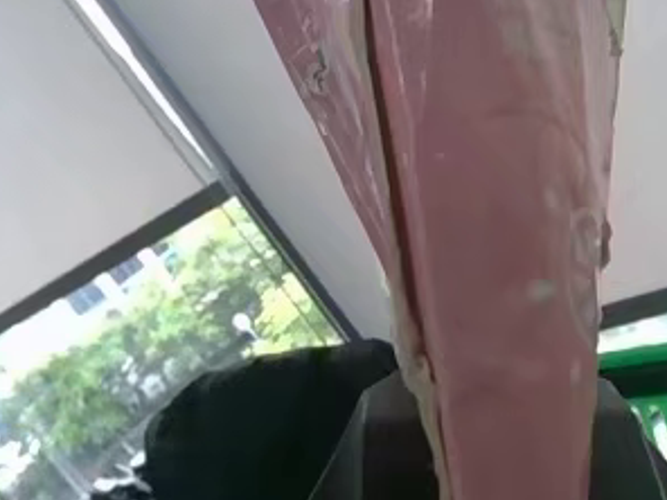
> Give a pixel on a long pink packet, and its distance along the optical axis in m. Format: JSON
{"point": [481, 226], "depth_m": 0.062}
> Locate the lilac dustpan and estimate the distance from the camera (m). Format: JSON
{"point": null, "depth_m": null}
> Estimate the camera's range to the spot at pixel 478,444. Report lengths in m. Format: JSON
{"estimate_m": 0.060}
